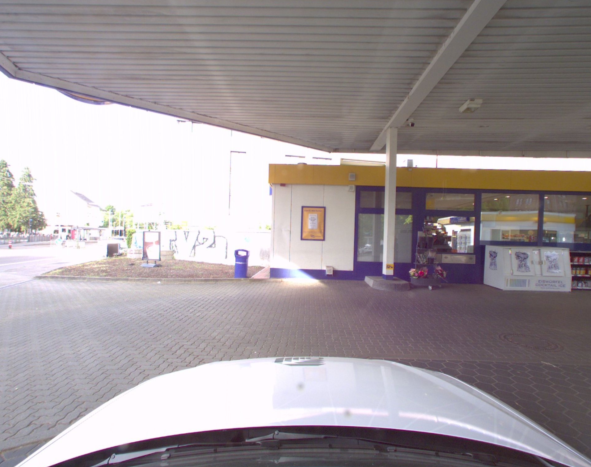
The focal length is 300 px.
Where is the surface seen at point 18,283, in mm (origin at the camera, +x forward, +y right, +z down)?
(10147, -9442, 1677)

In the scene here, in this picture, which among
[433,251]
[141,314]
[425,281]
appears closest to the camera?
[141,314]

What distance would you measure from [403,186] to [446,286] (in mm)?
3169

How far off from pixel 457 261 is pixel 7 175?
88335mm

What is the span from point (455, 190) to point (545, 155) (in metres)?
4.44

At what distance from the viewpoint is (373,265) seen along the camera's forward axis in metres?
9.29

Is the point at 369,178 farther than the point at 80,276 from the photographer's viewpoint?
No

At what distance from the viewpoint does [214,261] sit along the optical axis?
16.3 m

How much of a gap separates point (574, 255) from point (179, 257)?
1802cm

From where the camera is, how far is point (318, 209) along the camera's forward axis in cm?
936

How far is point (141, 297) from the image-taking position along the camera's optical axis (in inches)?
293

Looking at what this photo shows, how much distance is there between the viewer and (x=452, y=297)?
7.14m

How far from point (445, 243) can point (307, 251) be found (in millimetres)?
6056

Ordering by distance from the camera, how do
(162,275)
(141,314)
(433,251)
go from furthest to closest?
(162,275) > (433,251) > (141,314)

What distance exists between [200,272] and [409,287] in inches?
286

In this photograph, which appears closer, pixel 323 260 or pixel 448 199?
pixel 323 260

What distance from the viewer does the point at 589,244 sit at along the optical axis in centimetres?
911

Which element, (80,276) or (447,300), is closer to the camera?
(447,300)

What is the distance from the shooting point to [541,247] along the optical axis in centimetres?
834

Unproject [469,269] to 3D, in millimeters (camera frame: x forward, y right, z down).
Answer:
(9212, 5369, 1113)

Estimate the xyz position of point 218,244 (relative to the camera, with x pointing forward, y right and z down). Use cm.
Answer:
(1613, -416, 60)

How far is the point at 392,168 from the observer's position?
27.7 ft

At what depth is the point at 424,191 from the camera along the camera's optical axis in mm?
9285
